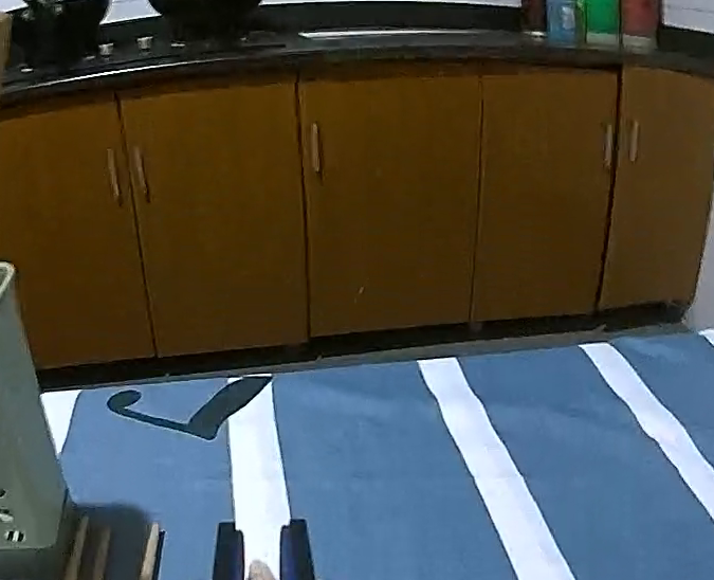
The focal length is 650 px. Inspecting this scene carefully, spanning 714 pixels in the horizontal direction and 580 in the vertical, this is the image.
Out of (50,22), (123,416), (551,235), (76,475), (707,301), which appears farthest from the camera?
(707,301)

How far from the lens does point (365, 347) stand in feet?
5.617

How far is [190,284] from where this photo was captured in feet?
4.960

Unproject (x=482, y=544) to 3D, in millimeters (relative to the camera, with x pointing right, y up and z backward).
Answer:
(66, -125, -306)

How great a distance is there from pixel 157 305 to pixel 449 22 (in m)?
1.245

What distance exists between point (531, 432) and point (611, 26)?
179.7 cm

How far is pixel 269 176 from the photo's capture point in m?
1.446

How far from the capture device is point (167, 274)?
149.1cm

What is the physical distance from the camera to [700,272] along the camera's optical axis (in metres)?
1.808

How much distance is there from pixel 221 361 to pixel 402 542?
1.376 meters

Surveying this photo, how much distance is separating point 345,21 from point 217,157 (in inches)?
29.74

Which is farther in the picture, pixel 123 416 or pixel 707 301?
pixel 707 301

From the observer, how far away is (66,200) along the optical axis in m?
1.357

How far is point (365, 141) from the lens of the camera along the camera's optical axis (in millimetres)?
1460

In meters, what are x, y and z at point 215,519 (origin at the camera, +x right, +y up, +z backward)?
(-0.073, -0.119, -0.317)

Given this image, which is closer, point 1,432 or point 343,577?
point 1,432

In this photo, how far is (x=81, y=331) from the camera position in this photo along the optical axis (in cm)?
149.7

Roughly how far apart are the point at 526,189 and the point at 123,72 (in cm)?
98.3

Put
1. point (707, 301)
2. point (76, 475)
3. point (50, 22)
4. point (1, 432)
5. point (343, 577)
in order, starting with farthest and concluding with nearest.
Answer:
point (707, 301), point (50, 22), point (76, 475), point (343, 577), point (1, 432)

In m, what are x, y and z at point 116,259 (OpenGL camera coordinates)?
(-0.555, 0.080, -1.446)

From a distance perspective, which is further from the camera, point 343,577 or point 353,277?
point 353,277

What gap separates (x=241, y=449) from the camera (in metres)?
0.371

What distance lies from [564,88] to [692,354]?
1.176 m
